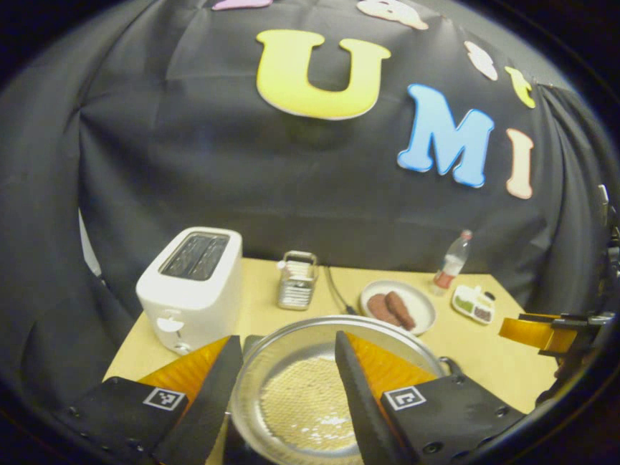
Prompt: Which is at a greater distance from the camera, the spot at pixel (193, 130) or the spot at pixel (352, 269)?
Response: The spot at pixel (352, 269)

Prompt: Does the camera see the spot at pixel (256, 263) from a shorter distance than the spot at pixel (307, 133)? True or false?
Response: False

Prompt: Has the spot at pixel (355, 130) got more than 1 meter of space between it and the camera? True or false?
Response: False

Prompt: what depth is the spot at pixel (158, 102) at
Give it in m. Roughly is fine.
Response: 0.39 meters

